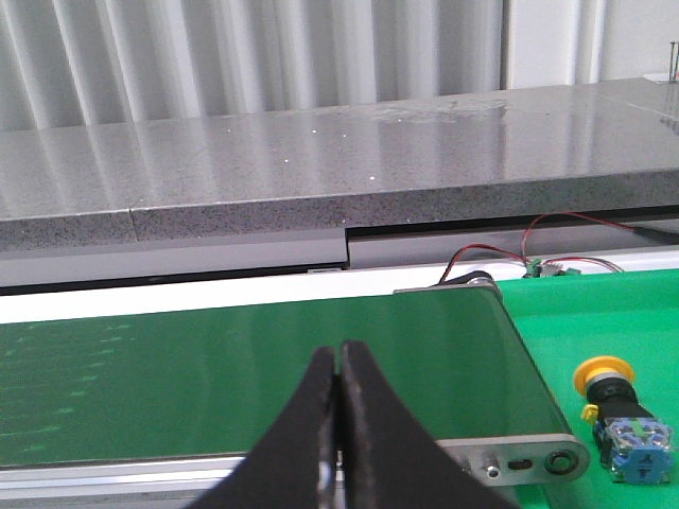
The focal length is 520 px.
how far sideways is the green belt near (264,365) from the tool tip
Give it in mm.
49 mm to the left.

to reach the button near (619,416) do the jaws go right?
Yep.

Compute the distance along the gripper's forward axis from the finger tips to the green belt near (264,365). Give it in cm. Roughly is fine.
About 18 cm, forward only.

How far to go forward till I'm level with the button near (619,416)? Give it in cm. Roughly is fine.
Looks like 16 cm.

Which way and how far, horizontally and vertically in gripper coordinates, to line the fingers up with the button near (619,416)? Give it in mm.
The gripper should go 166 mm to the right and 139 mm down.

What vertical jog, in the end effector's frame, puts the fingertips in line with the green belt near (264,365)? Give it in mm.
Move 117 mm down.

